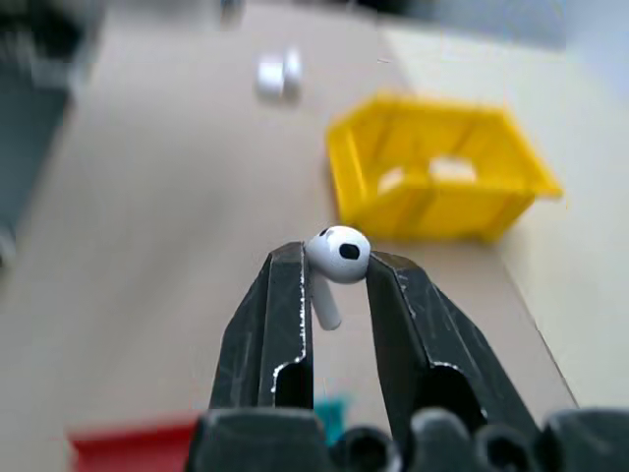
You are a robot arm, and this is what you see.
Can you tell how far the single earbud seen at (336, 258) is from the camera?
I'd say 9.2 cm.
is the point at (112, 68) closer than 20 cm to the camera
No.
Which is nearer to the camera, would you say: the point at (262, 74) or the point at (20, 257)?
That would be the point at (20, 257).
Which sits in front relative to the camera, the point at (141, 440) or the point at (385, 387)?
I'd say the point at (385, 387).
